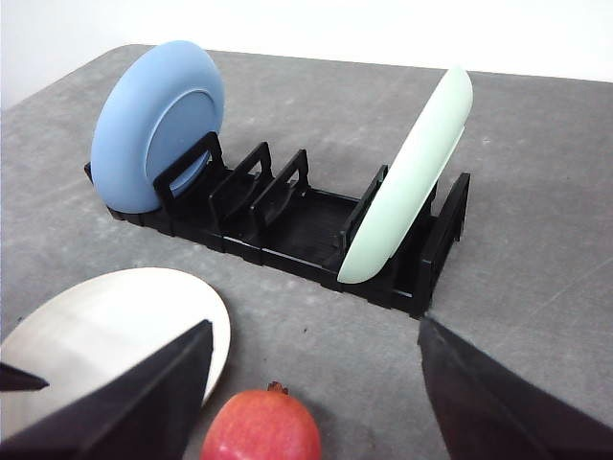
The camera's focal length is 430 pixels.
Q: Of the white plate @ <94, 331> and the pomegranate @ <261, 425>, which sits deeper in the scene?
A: The white plate sits farther back.
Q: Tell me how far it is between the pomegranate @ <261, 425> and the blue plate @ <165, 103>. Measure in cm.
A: approx 30.7 centimeters
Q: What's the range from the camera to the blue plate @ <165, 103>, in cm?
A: About 41.8 centimeters.
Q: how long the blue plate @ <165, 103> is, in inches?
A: 7.2 inches or so.
